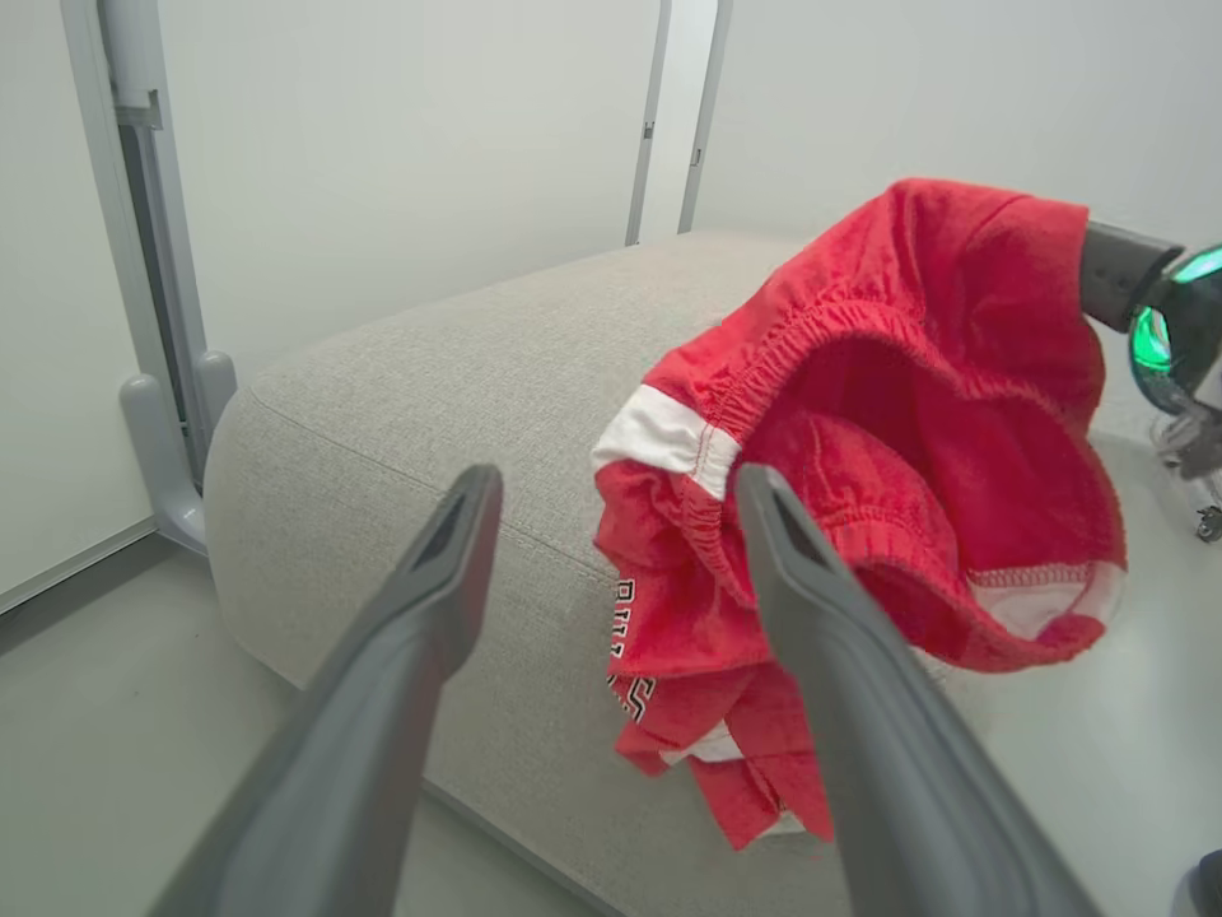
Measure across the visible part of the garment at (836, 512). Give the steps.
True size: about 16.4 cm
Edge pixels: (596, 540), (1108, 481)
Size in pixels = sqrt((1108 - 596)^2 + (540 - 481)^2) = 515 px
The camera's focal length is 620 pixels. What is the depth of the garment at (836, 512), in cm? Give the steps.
Depth = focal length * true size / size in pixels = 620 * 16.4 / 515 = 19.7 cm
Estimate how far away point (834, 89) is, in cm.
126.8
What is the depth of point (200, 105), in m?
0.57
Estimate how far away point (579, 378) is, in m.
0.45
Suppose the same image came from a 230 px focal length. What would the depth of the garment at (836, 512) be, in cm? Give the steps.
Depth = focal length * true size / size in pixels = 230 * 16.4 / 515 = 7.3 cm
